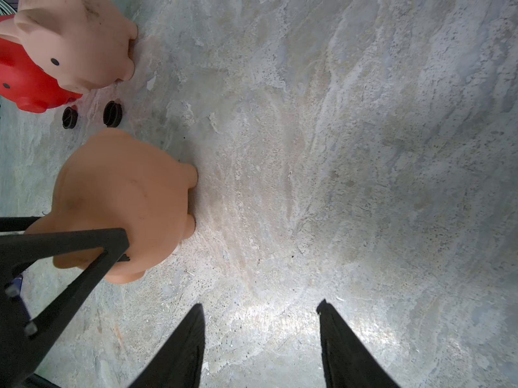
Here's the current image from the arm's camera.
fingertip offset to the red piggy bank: 33 cm left; 10 cm up; 25 cm forward
